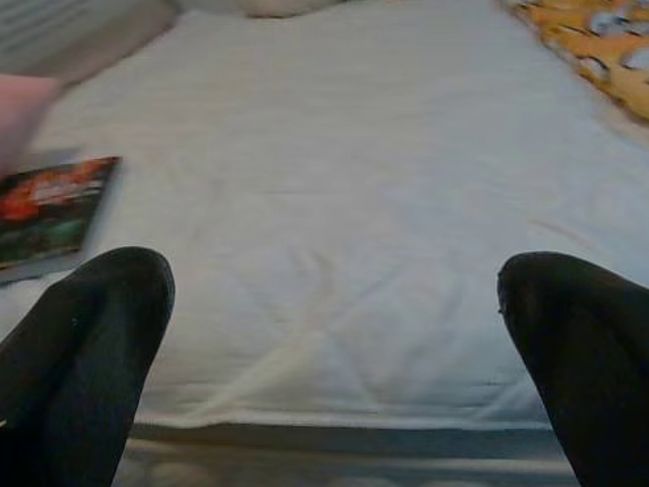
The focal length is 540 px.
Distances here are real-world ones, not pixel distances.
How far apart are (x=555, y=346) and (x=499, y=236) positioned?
0.358 meters

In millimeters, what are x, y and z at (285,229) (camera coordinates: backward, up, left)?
(-476, 12, 35)

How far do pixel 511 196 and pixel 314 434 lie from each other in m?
0.262

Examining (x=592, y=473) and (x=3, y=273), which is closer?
(x=592, y=473)

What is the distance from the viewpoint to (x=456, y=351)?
0.369m

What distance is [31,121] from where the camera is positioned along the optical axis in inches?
23.32

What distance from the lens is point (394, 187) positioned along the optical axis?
20.23 inches

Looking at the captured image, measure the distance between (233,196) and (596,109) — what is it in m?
0.400

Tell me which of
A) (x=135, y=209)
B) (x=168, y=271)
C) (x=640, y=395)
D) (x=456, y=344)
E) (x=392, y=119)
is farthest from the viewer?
(x=392, y=119)

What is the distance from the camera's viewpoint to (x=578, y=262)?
0.297 ft

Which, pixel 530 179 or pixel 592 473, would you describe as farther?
pixel 530 179

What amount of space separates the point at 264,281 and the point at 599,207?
27.6cm

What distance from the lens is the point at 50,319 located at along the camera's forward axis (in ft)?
0.228

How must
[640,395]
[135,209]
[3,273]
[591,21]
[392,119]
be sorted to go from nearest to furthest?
1. [640,395]
2. [3,273]
3. [135,209]
4. [392,119]
5. [591,21]

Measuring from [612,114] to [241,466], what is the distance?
0.502 metres

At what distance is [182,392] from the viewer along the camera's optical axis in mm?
386

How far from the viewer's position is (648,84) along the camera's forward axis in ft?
1.815

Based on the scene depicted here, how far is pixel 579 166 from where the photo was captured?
1.635 ft

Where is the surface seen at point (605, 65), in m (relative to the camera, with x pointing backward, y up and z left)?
(-0.647, 0.212, -0.334)

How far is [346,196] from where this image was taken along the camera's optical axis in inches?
20.11

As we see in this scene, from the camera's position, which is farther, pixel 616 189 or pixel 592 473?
pixel 616 189

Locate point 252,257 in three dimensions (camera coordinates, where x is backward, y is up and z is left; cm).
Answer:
(-45.1, -1.2, 6.1)

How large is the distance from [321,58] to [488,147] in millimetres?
441
